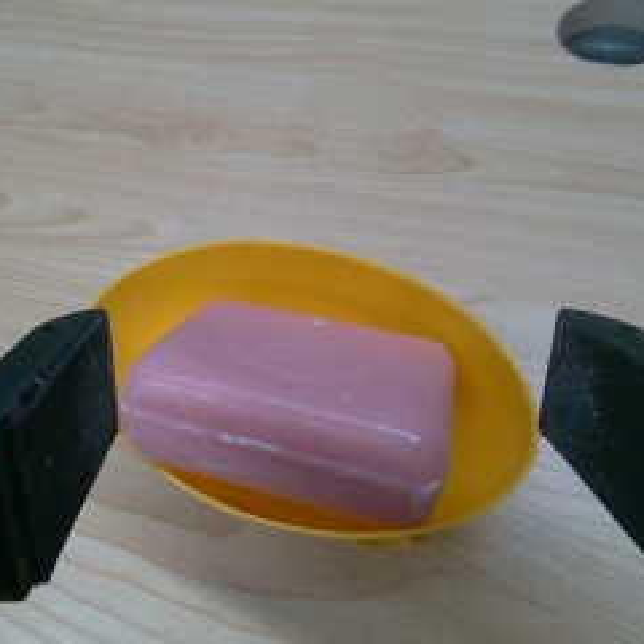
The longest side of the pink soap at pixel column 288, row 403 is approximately 8 cm.
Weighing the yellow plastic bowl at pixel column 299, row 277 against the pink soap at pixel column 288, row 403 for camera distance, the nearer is the pink soap.
